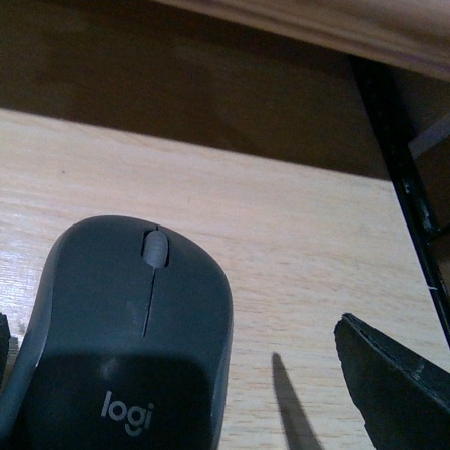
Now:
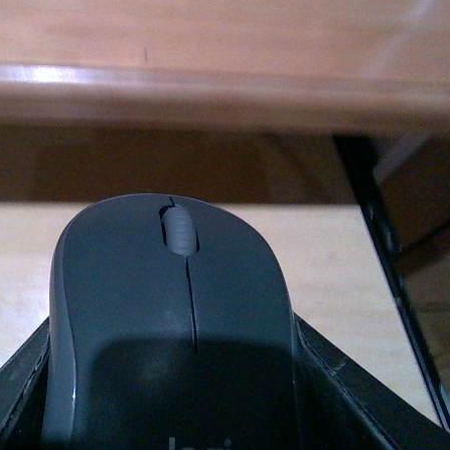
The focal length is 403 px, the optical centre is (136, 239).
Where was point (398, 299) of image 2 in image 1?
[432, 287]
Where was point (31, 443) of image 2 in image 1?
on the gripper
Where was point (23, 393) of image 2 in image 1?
on the gripper
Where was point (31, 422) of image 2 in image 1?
on the gripper
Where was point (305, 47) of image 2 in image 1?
out of view
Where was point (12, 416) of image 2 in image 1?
on the gripper
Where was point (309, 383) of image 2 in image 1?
on the gripper
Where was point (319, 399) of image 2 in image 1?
on the gripper
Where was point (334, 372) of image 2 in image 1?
on the gripper
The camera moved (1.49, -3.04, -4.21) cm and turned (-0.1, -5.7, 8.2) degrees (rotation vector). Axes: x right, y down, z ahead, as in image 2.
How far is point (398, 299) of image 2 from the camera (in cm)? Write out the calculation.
In image 1: (432, 287)
Lens distortion: small
Without the rotation = (432, 287) rotated by (0.1, 5.7, -8.2) degrees = (503, 241)
Parallax in x = 503 - 398 = 105 px
Pixels from centre = 503 - 136 = 367 px
Depth = (focal length × move right - pixels from centre × move ahead) / parallax = (403 × 1.49 - 367 × (-4.21)) / 105 = (600.47 - (-1545.07)) / 105 = 2145.54 / 105 = 20.4 cm
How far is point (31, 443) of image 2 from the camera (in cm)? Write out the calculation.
In image 1: it moves with the camera, so can't triangulate
Depth by eye ≈ 7.5 cm
